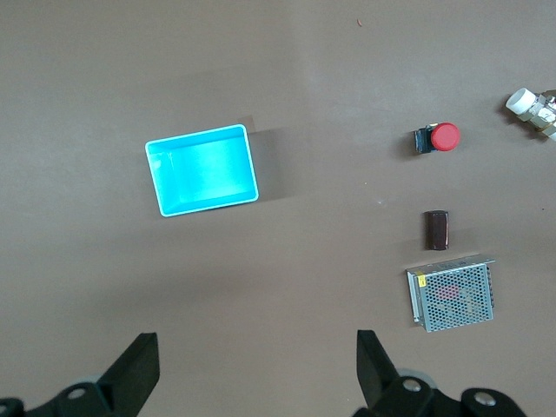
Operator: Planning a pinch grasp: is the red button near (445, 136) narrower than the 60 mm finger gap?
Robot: Yes
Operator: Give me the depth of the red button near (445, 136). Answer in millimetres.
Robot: That's 462 mm.
